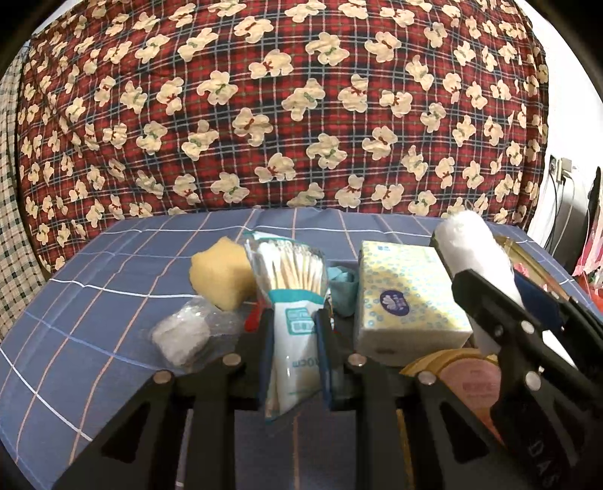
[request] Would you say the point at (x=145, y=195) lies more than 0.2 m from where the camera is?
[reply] Yes
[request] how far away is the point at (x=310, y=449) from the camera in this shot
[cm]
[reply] Around 11.2 cm
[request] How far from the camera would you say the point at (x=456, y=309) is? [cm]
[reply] Around 14.8 cm
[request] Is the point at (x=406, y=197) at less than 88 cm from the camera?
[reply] Yes
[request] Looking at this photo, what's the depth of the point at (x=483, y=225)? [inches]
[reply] Around 3.9 in
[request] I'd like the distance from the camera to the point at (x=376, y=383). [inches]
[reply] Around 2.6 in
